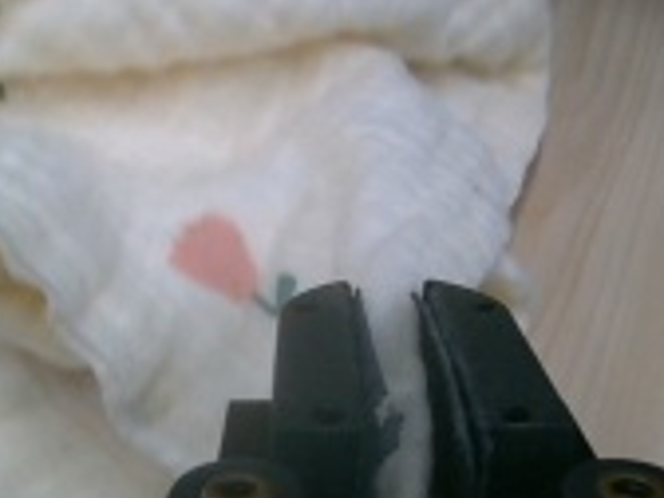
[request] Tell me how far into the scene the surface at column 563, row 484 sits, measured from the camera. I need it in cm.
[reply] Depth: 7.2 centimeters.
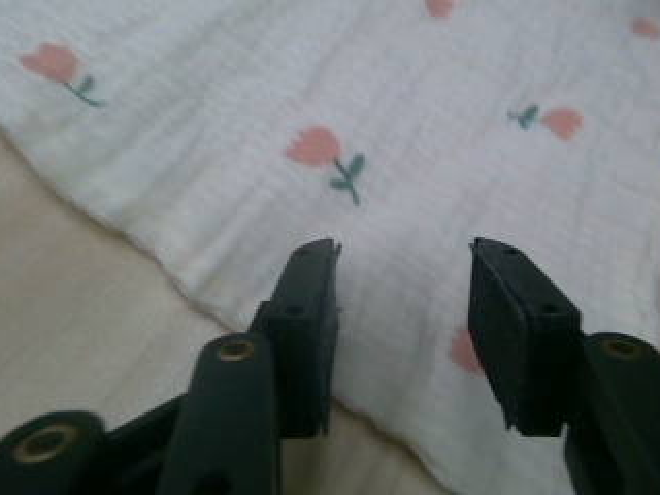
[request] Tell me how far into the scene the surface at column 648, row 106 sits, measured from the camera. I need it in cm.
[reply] Depth: 18.5 centimeters.
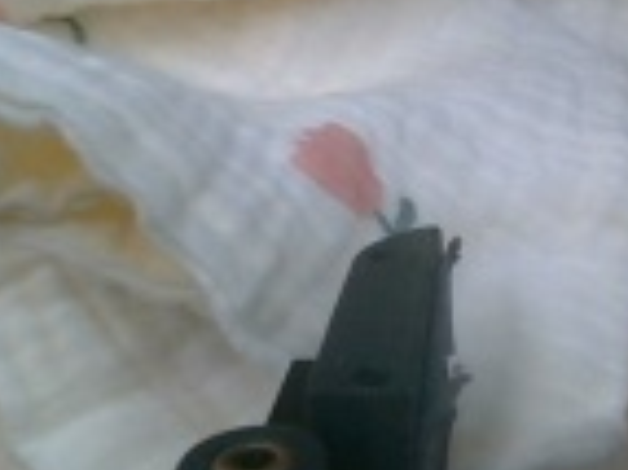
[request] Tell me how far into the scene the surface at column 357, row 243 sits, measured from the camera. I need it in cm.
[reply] Depth: 12.5 centimeters.
